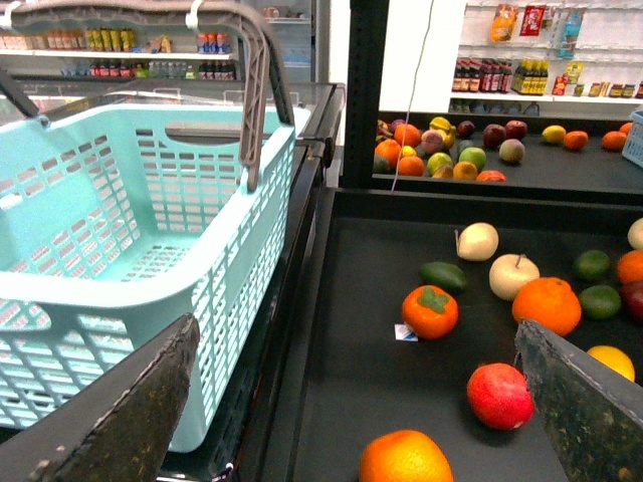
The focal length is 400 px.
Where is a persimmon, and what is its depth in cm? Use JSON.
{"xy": [431, 312], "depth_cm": 61.3}
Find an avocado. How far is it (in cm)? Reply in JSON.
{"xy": [442, 276], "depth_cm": 71.7}
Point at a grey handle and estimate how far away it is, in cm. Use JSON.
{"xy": [256, 90], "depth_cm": 25.5}
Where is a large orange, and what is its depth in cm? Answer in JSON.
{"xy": [548, 304], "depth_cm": 61.8}
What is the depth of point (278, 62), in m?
0.282
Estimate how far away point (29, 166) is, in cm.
37.3
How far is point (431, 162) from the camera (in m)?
1.222
